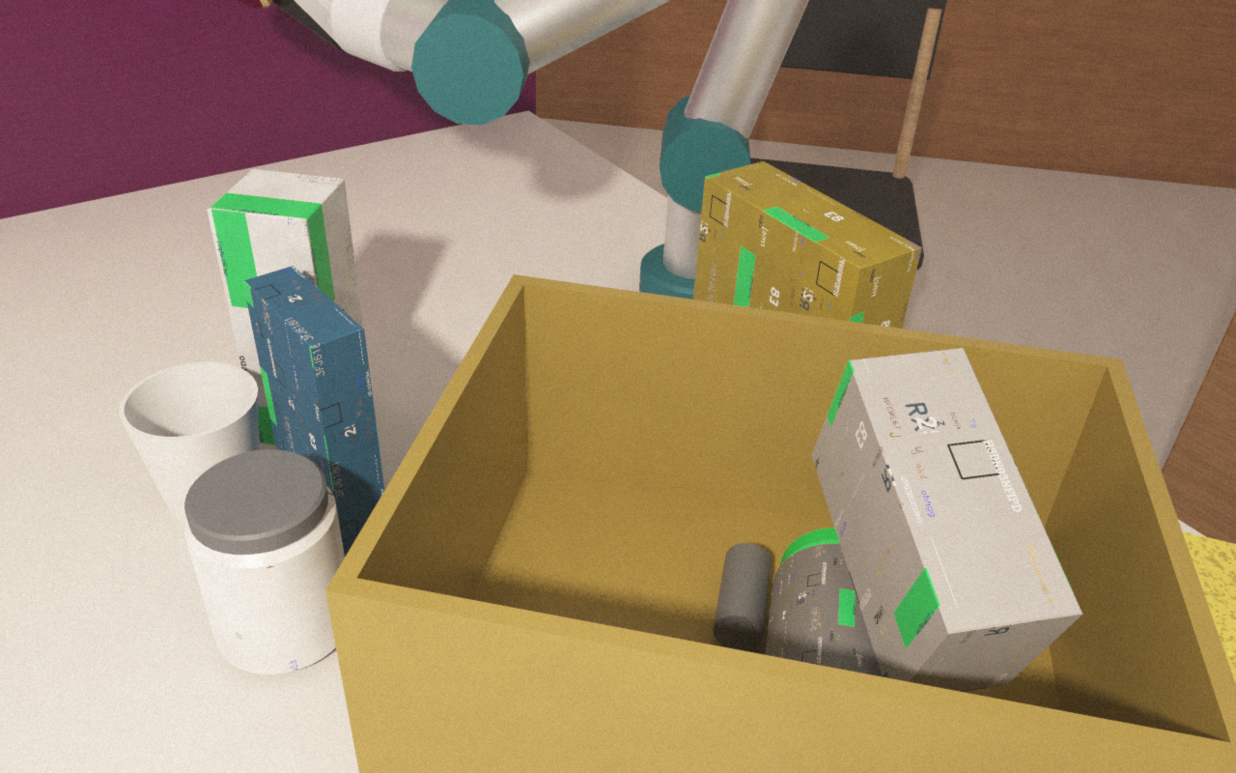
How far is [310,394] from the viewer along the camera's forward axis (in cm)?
63.8

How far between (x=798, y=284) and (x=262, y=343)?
0.37m

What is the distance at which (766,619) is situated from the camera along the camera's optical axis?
2.220 feet

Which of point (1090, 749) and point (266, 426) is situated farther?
point (266, 426)

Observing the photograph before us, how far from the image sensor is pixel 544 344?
717 mm

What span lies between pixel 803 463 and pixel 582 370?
172mm

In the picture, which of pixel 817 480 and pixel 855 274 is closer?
pixel 855 274

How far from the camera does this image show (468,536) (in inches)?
25.60

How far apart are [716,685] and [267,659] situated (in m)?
0.31

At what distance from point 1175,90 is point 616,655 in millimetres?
3497

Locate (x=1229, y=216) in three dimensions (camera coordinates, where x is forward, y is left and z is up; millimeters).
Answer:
(3224, -1939, 537)

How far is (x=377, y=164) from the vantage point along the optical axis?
1.25 metres

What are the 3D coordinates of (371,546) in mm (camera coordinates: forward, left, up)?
(486, 118, -76)

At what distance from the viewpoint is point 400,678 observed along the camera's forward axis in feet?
1.60

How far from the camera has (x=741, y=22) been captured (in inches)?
33.20

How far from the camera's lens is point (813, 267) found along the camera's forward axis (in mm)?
709

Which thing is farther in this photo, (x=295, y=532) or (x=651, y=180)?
(x=651, y=180)
